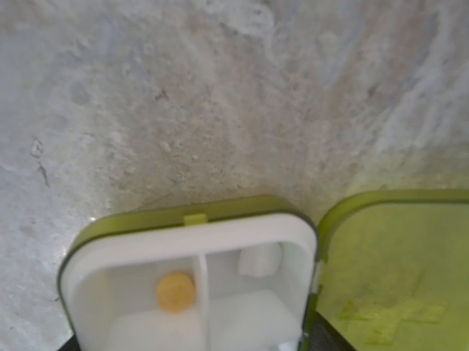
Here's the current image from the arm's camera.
1. Hey, is the lid near (442, 274) within 4 centimetres of your fingertips right now? Reply YES or NO.
NO.
